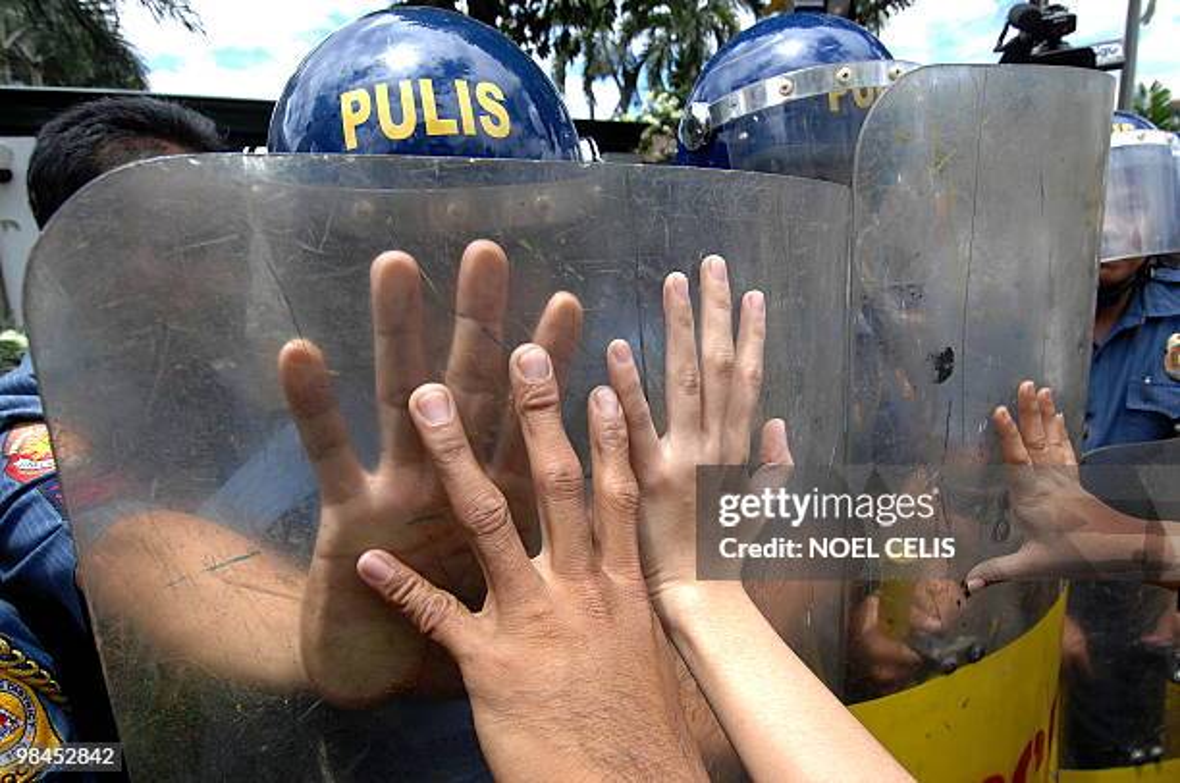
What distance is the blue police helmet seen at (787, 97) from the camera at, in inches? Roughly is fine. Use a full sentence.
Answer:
The depth of the blue police helmet seen at (787, 97) is 46 inches.
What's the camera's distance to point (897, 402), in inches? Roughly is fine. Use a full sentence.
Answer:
The camera sees point (897, 402) at a depth of 35 inches.
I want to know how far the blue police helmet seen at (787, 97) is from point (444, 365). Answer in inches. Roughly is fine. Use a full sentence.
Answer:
Taking depth into account, the blue police helmet seen at (787, 97) and point (444, 365) are 27 inches apart.
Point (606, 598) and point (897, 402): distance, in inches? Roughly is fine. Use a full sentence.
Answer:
Point (606, 598) and point (897, 402) are 14 inches apart.
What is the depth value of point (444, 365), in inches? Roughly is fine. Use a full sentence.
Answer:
Point (444, 365) appears at a camera distance of 25 inches.
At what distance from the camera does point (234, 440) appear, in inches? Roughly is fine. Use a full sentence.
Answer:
From where the picture was taken, point (234, 440) is about 25 inches away.
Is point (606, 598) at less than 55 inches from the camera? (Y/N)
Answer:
Y
